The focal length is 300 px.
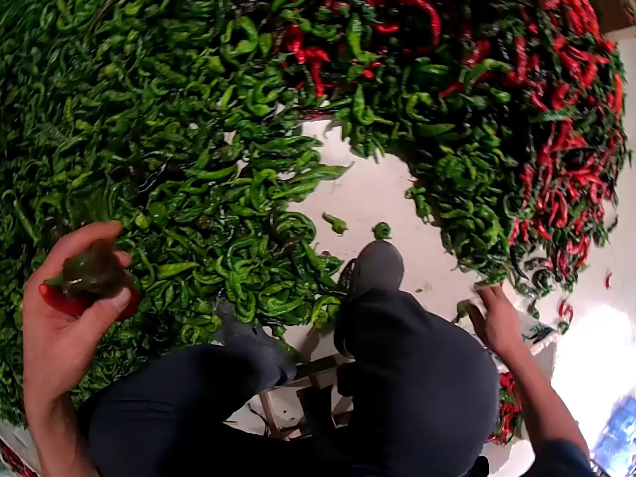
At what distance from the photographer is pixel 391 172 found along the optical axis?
63.2 cm

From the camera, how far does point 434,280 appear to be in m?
0.68

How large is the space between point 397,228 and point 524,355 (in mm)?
394

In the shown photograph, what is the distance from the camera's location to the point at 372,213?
0.65 meters

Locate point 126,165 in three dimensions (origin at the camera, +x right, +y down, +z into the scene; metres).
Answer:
(-0.363, -0.138, 0.457)

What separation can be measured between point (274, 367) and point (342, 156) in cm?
47.2

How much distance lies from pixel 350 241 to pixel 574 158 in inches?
23.82

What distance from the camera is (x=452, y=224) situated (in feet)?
2.02

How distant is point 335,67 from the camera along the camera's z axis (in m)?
0.55

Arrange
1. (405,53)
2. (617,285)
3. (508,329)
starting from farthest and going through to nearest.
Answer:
1. (617,285)
2. (405,53)
3. (508,329)

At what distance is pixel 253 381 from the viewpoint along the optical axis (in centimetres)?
50.1

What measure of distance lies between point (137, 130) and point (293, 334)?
56.9 centimetres

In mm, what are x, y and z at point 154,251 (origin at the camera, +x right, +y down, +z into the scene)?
(-326, 23, 523)

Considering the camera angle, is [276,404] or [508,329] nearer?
[508,329]

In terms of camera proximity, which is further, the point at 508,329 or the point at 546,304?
the point at 546,304

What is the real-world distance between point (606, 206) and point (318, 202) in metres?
1.05

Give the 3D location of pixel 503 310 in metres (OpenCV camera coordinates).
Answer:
(0.294, 0.115, 0.394)

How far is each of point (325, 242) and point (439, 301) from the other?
0.33 m

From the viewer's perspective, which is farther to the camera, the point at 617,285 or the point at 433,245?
the point at 617,285

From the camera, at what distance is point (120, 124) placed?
499mm

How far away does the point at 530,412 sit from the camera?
0.984 ft

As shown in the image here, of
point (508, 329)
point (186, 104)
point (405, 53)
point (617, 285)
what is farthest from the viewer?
point (617, 285)

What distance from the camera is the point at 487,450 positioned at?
26.10 inches
